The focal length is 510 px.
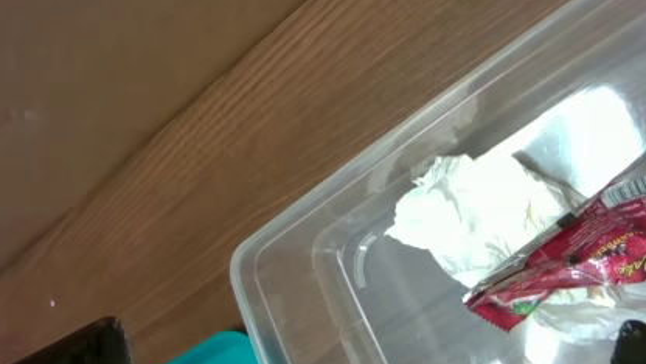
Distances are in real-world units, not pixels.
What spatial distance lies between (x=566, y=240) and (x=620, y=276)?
0.099ft

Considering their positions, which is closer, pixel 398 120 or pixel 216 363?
pixel 398 120

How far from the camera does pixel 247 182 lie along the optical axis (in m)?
0.446

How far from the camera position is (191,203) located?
1.587 ft

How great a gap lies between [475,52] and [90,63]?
28.4 centimetres

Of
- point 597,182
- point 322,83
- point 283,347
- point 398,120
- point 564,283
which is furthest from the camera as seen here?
point 322,83

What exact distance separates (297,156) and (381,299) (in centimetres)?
13.4

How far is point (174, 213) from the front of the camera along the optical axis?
0.497 meters

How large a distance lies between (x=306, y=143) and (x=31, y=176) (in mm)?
276

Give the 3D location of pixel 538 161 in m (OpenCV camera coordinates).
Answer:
(0.135, -0.013, 0.305)

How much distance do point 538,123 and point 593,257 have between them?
0.330ft

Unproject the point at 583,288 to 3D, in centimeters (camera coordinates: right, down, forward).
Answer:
(13.0, 5.3, 24.2)

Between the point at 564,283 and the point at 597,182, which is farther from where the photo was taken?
the point at 597,182

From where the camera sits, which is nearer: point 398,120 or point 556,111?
point 556,111

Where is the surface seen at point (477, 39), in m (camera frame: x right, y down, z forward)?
(0.106, -0.098, 0.334)

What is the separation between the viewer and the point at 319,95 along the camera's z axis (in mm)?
407

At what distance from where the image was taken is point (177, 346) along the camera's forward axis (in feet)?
1.600

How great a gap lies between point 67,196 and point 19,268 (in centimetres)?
15.8

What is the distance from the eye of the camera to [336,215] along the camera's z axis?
33.2 cm

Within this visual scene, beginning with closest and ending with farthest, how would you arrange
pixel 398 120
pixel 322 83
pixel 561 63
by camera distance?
pixel 561 63 < pixel 398 120 < pixel 322 83

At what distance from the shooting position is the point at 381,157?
277 millimetres

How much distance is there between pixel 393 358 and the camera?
0.358 m

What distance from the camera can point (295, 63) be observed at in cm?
42.2
